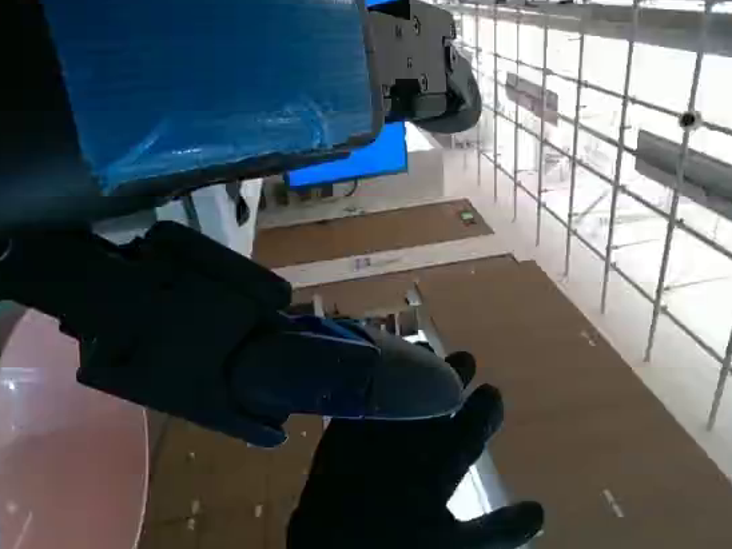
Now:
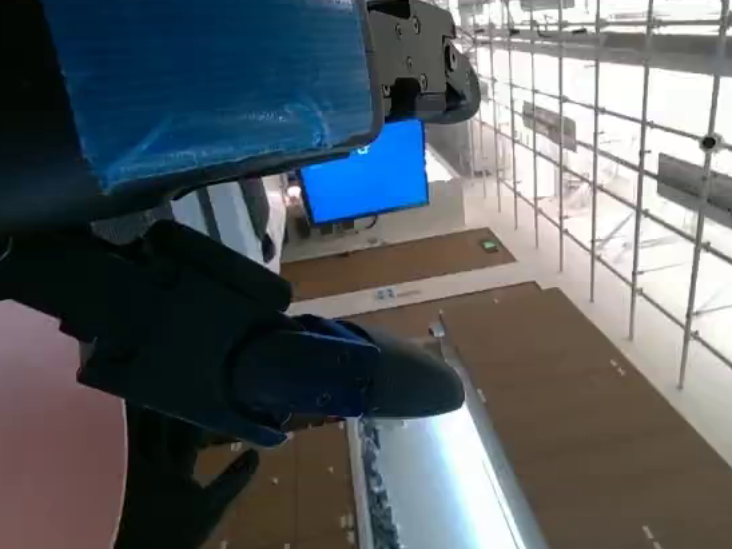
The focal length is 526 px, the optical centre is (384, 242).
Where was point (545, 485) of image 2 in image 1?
[513, 451]
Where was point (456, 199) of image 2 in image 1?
[436, 169]
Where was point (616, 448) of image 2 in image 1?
[583, 416]
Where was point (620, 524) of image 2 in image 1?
[583, 488]
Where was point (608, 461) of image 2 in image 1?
[574, 429]
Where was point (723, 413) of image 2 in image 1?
[686, 384]
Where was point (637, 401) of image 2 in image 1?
[605, 372]
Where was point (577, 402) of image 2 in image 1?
[548, 372]
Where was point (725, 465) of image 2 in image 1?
[685, 433]
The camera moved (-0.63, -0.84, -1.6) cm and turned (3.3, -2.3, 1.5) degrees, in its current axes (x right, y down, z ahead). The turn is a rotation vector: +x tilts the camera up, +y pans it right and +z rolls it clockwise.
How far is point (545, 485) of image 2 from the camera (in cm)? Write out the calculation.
Match in image 1: (513, 451)
Lens distortion: small
Without the rotation = (513, 451) rotated by (-3.3, 2.3, -1.5) degrees = (545, 486)
Disparity in y = 486 - 485 = 1 px, too small to triangulate
Depth ≈ 251.2 cm
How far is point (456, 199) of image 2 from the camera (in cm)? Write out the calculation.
Match in image 1: (436, 169)
Lens distortion: small
Without the rotation = (436, 169) rotated by (-3.3, 2.3, -1.5) degrees = (455, 198)
Disparity in x = 455 - 456 = -1 px, too small to triangulate
Depth ≈ 570.7 cm
